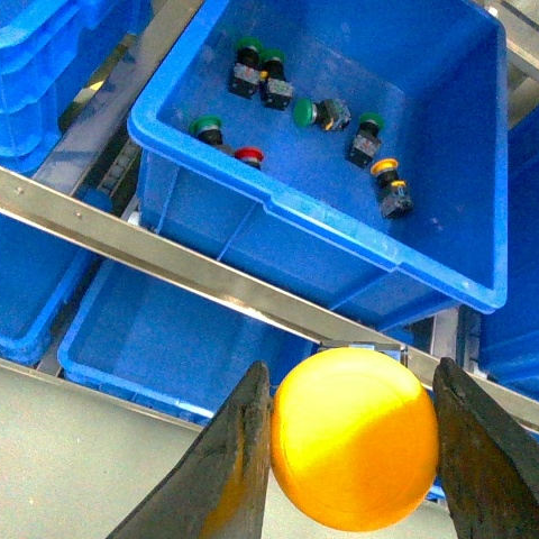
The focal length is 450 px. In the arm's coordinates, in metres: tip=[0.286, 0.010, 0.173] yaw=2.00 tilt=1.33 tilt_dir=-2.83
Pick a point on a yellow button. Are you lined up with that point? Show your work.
Yellow button: at (354, 441)
Where the gripper would land if lowered vertically: (344, 367)
Offset right in the image ≈ 0.001 m
Offset up in the image ≈ -0.017 m
Image right, in the arm's axes = (cos(yaw), sin(yaw)) = (cos(2.00), sin(2.00)) = (-0.416, 0.909)
Image up, in the arm's axes = (-sin(yaw), cos(yaw)) = (-0.909, -0.416)
Move = offset right × image right + offset up × image up = 0.001 × (-0.416, 0.909) + (-0.017) × (-0.909, -0.416) = (0.015, 0.008) m
Target = tip + move = (0.286, 0.010) + (0.015, 0.008) = (0.301, 0.018) m
Distance to move = √(0.015² + 0.008²) = 0.017 m
Lined up (within 0.02 m)? 0.017 < 0.02, so yes
